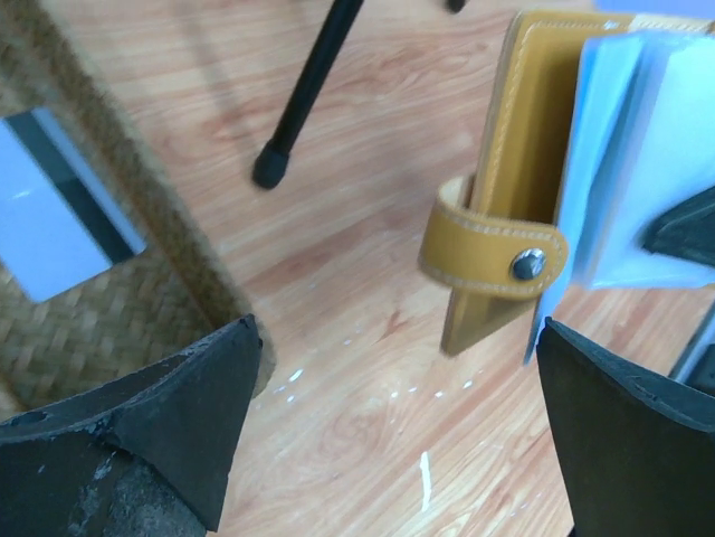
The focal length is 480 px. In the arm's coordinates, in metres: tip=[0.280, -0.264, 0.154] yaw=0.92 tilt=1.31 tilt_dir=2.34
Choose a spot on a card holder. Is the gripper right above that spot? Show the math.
Card holder: at (494, 209)
Going straight down, the gripper lands at: (398, 329)
Error right in the image ~ 0.002 m
Error up in the image ~ 0.022 m
Image right, in the arm's axes = (cos(yaw), sin(yaw)) = (cos(0.92), sin(0.92)) = (0.606, 0.796)
Image up, in the arm's axes = (-sin(yaw), cos(yaw)) = (-0.796, 0.606)
Move = error right * image right + error up * image up = 0.002 * (0.606, 0.796) + 0.022 * (-0.796, 0.606) = (-0.016, 0.015) m
Target = tip + move = (0.280, -0.264) + (-0.016, 0.015) = (0.264, -0.249) m
Length of the move = sqrt((-0.016)**2 + 0.015**2) = 0.022 m
Lined up (within 0.02 m)? 0.022 >= 0.02, so no
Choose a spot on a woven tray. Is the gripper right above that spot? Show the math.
Woven tray: at (17, 352)
Going straight down, the gripper lands at: (398, 329)
Error right in the image ~ -0.112 m
Error up in the image ~ 0.004 m
Image right, in the arm's axes = (cos(yaw), sin(yaw)) = (cos(0.92), sin(0.92)) = (0.606, 0.796)
Image up, in the arm's axes = (-sin(yaw), cos(yaw)) = (-0.796, 0.606)
Move = error right * image right + error up * image up = -0.112 * (0.606, 0.796) + 0.004 * (-0.796, 0.606) = (-0.071, -0.087) m
Target = tip + move = (0.280, -0.264) + (-0.071, -0.087) = (0.209, -0.351) m
Length of the move = sqrt((-0.071)**2 + (-0.087)**2) = 0.112 m
Lined up (within 0.02 m)? 0.112 >= 0.02, so no
